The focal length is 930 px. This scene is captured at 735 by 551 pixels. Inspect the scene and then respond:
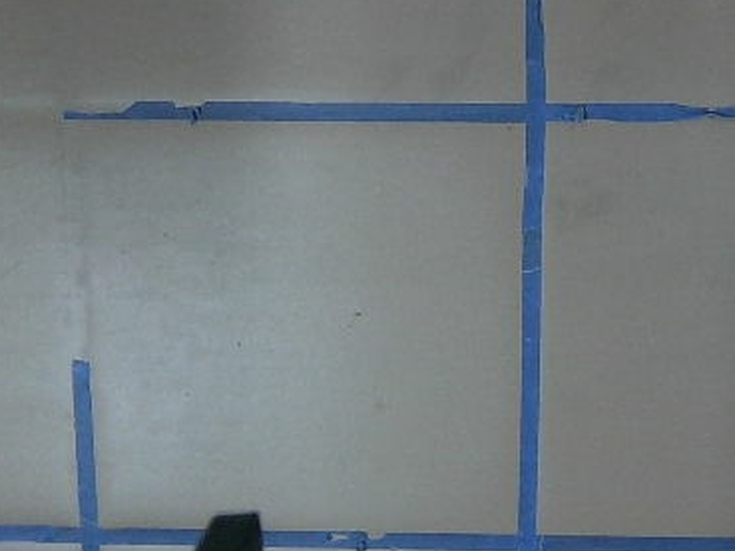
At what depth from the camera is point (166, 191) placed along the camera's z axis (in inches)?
19.93

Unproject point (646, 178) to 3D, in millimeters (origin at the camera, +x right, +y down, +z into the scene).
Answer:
(145, -51, 471)

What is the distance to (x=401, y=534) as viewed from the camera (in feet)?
1.740

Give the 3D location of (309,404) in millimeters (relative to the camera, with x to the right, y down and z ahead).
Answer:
(-31, 70, 521)

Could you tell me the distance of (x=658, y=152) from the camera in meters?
0.467

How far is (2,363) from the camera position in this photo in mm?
539

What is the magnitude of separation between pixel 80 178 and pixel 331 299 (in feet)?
0.486

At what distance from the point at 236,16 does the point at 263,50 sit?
22 mm

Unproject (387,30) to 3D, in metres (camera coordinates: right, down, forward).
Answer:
(0.010, -0.127, 0.473)

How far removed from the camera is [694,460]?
1.639 feet

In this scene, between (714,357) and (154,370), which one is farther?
(154,370)

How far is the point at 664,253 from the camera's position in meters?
0.478

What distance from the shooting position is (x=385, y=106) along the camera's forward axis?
48.1 centimetres

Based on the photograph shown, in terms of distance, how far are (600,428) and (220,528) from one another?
1.277 ft

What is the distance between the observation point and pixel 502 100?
47.2cm

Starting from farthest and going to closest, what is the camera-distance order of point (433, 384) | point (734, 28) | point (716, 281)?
point (433, 384), point (716, 281), point (734, 28)

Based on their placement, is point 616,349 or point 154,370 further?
point 154,370

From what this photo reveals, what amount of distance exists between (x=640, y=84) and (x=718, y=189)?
0.069m

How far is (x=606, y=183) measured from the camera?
47.4cm

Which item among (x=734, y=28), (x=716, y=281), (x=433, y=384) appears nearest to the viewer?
(x=734, y=28)

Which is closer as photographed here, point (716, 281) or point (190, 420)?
point (716, 281)

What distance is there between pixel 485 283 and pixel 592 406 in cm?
9.0

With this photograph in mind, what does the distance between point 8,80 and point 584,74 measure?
0.992 feet
